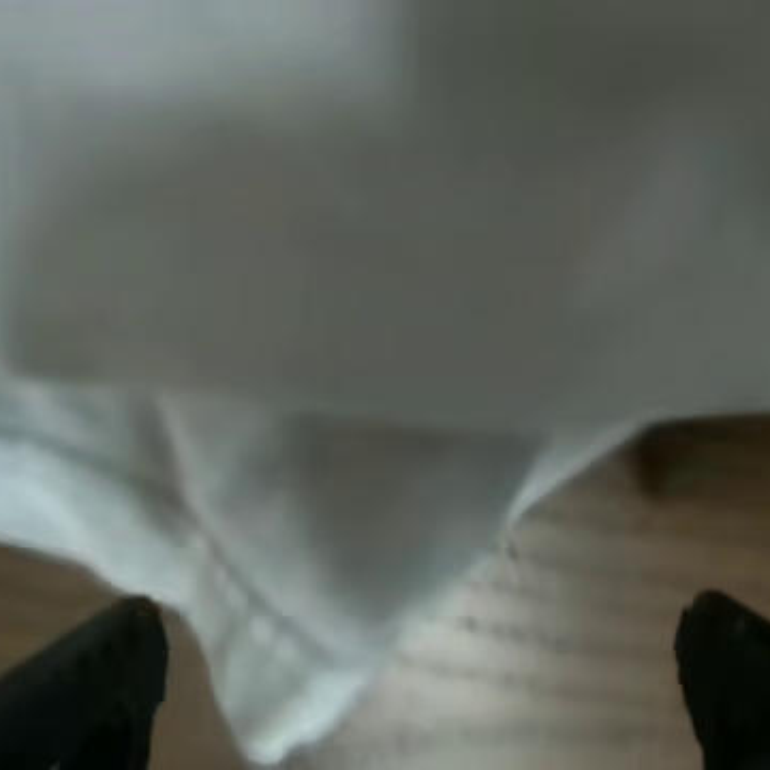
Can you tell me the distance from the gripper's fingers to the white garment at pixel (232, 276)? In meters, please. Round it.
~0.06 meters

